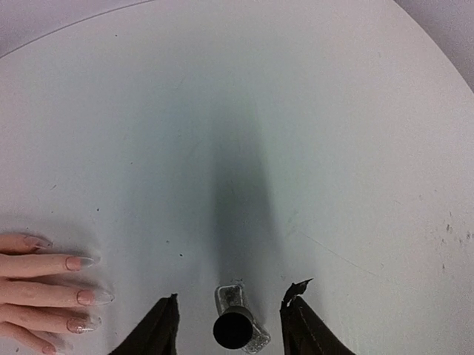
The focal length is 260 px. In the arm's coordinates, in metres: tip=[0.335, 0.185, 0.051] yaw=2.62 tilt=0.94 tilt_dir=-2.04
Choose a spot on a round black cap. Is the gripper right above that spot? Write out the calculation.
Round black cap: at (237, 329)
Where the gripper would land: (241, 303)
Error right in the picture ~ 0.002 m
Error up in the picture ~ -0.007 m
Picture right, in the arm's axes = (cos(yaw), sin(yaw)) = (cos(2.62), sin(2.62)) = (-0.867, 0.498)
Picture up, in the arm's axes = (-sin(yaw), cos(yaw)) = (-0.498, -0.867)
Move = error right * picture right + error up * picture up = 0.002 * (-0.867, 0.498) + (-0.007) * (-0.498, -0.867) = (0.002, 0.007) m
Goal = tip + move = (0.335, 0.185) + (0.002, 0.007) = (0.337, 0.192) m
Length of the move = sqrt(0.002**2 + 0.007**2) = 0.007 m
Lined up (within 0.02 m)? 0.007 < 0.02, so yes
